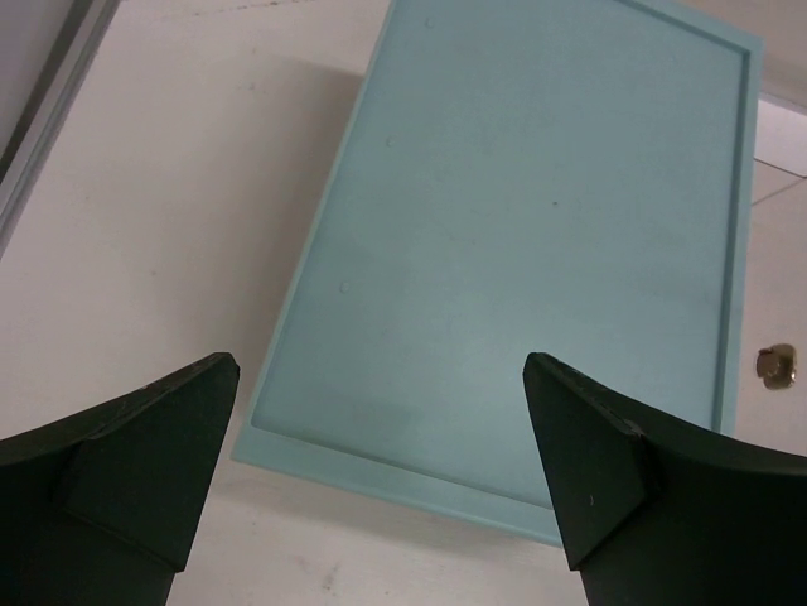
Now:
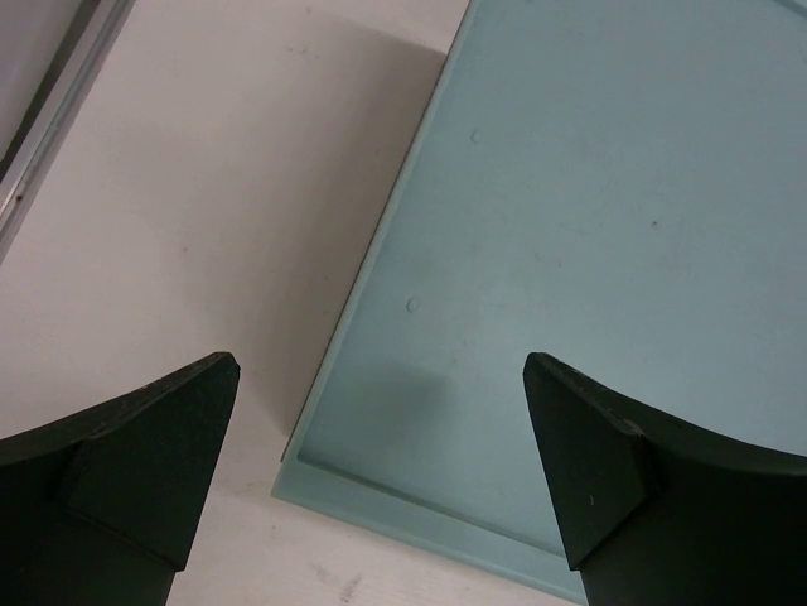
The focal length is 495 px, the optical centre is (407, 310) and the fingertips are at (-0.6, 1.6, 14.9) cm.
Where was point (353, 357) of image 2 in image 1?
[296, 336]
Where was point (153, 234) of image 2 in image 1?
[123, 262]
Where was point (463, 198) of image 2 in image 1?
[384, 194]
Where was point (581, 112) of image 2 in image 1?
[482, 114]
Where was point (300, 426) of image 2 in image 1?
[252, 396]
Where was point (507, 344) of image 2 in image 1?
[432, 316]
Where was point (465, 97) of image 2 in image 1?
[380, 109]
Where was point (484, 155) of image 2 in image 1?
[400, 157]
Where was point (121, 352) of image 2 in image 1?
[97, 370]
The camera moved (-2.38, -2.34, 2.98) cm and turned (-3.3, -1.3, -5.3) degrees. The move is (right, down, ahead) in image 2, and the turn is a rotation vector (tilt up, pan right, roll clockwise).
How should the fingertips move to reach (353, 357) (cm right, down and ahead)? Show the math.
In image 1: (296, 336)
Lens distortion: small
With the camera's turn undone = (296, 336) rotated by (3.3, 1.3, 5.3) degrees = (307, 298)
Shift in y = 298 - 357 = -59 px
Pixels from centre = 298 - 310 = -12 px
Depth = (focal length * move down - pixels from centre * move ahead) / shift = (495 * (-2.34) - (-12) * 2.98) / (-59) = (-1158.3 - (-35.76)) / (-59) = -1122.54 / (-59) = 19.0 cm
Right of the camera = (x - centre x) * depth / focal length = (353 - 407) * 19.0 / 495 = -2.1 cm
Down from the camera = (y - centre y) * depth / focal length = (357 - 310) * 19.0 / 495 = 1.8 cm
From the fingertips = (right, down, depth) - fingertips = (-2.1, 1.8, 19.0) - (-0.6, 1.6, 14.9) = (-1.5, 0.2, 4.1) cm
Between the fingers? no
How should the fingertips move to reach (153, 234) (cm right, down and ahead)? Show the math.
In image 1: (123, 262)
Lens distortion: small
With the camera's turn undone = (123, 262) rotated by (3.3, 1.3, 5.3) degrees = (142, 208)
Shift in y = 208 - 234 = -26 px
Pixels from centre = 208 - 310 = -102 px
Depth = (focal length * move down - pixels from centre * move ahead) / shift = (495 * (-2.34) - (-102) * 2.98) / (-26) = (-1158.3 - (-303.96)) / (-26) = -854.34 / (-26) = 32.9 cm
Right of the camera = (x - centre x) * depth / focal length = (153 - 407) * 32.9 / 495 = -16.9 cm
Down from the camera = (y - centre y) * depth / focal length = (234 - 310) * 32.9 / 495 = -5.1 cm
From the fingertips = (right, down, depth) - fingertips = (-16.9, -5.1, 32.9) - (-0.6, 1.6, 14.9) = (-16.3, -6.7, 18.0) cm
Between the fingers? no
